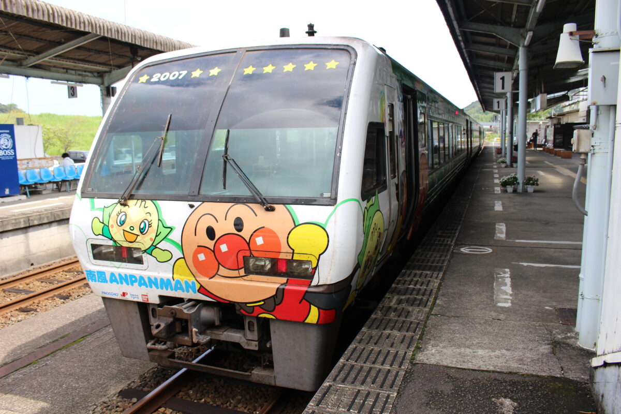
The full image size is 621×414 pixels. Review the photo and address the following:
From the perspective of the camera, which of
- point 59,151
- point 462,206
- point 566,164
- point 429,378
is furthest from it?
point 59,151

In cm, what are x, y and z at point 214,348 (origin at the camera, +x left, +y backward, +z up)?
(77, -396, -113)

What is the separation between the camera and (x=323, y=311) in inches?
125

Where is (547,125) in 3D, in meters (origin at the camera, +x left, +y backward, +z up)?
(-28.03, -58.16, 9.63)

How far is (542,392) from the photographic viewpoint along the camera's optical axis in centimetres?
291

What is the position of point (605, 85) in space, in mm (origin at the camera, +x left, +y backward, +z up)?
(-1989, -3322, 819)

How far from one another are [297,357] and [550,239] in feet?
18.8

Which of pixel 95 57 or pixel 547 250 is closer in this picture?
pixel 547 250

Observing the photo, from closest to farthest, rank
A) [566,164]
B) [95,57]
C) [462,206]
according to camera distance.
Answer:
1. [462,206]
2. [95,57]
3. [566,164]

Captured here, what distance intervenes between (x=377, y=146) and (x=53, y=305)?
5.29 meters

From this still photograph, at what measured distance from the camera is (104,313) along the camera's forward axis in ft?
19.9

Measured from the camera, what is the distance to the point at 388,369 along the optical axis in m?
3.22

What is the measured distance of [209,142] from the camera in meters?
3.68

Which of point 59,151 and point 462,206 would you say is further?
point 59,151

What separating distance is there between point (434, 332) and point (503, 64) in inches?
923

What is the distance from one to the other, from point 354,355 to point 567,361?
1.43m

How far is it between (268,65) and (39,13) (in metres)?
8.52

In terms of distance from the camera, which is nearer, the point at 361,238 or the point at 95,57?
the point at 361,238

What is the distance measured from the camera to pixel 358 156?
3389mm

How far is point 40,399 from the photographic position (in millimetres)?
4117

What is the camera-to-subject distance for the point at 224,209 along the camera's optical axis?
340 cm

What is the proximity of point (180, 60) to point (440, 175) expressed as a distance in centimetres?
583

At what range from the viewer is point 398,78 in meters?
4.95
